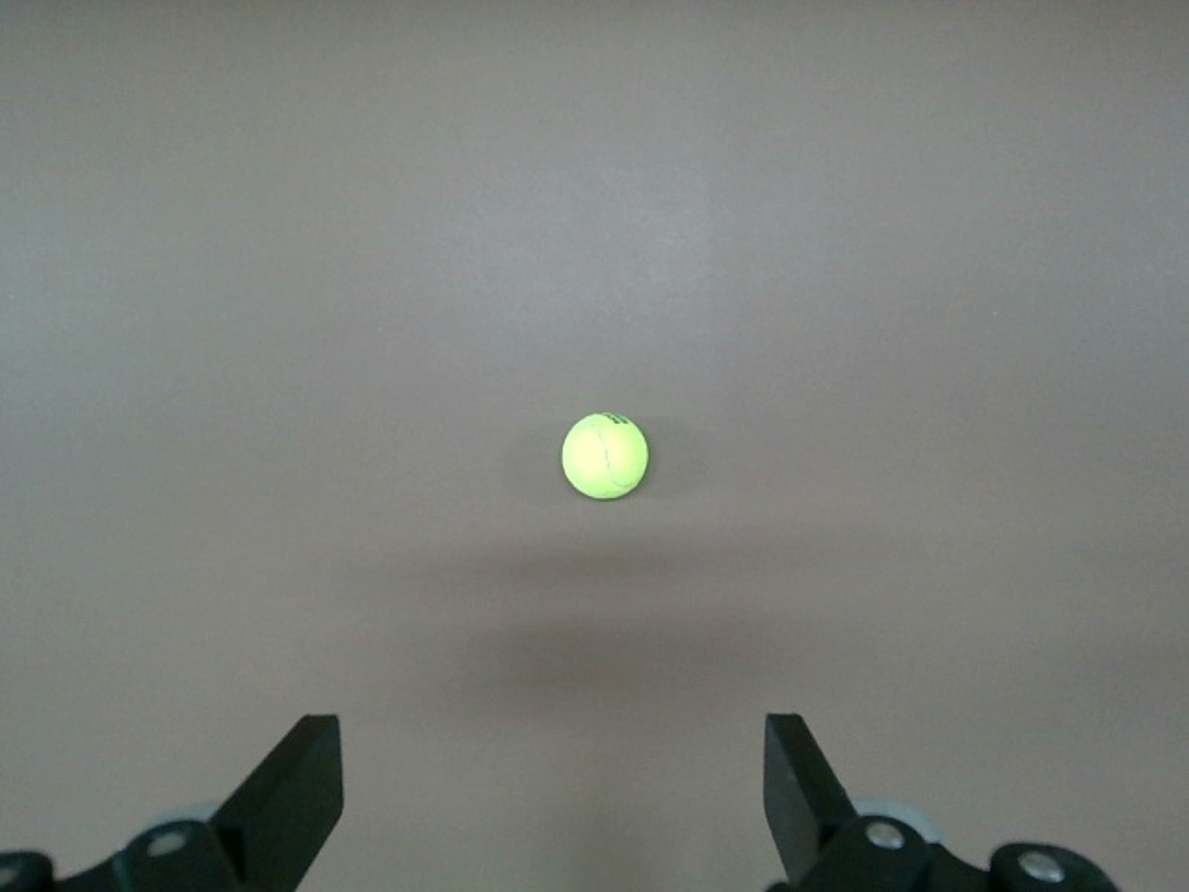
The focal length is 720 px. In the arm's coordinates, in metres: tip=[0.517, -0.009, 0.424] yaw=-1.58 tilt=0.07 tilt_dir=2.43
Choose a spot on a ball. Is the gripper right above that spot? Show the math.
Ball: pixel (604, 456)
Spot straight below the gripper: (609, 466)
Gap right in the image ≈ -0.003 m
Gap up in the image ≈ 0.008 m
Image right, in the arm's axes = (cos(yaw), sin(yaw)) = (cos(-1.58), sin(-1.58)) = (-0.009, -1.000)
Image up, in the arm's axes = (-sin(yaw), cos(yaw)) = (1.000, -0.009)
Move = gap right × image right + gap up × image up = -0.003 × (-0.009, -1.000) + 0.008 × (1.000, -0.009) = (0.008, 0.003) m
Goal = tip + move = (0.517, -0.009) + (0.008, 0.003) = (0.525, -0.006) m
Distance to move = √(0.008² + 0.003²) = 0.009 m
Lined up (within 0.02 m)? 0.009 < 0.02, so yes
